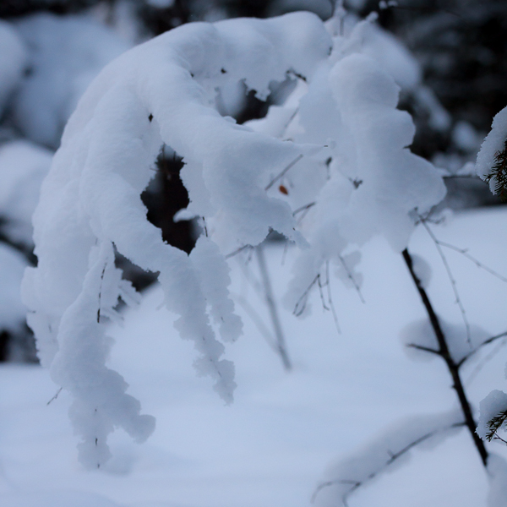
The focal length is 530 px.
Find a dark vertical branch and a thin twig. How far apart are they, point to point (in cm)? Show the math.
Dark vertical branch: at (447, 360), depth ≈ 93.8 cm
Thin twig: at (384, 466), depth ≈ 94.9 cm
Difference across the image ≈ 22.2 cm
Depth difference = 94.9 - 93.8 = 1.1 cm
Distance = √(difference across the image² + depth difference²) = √(22.2² + 1.1²) = 22.2 cm
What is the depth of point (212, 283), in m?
0.707
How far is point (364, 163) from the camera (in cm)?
82.7
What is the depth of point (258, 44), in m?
0.909
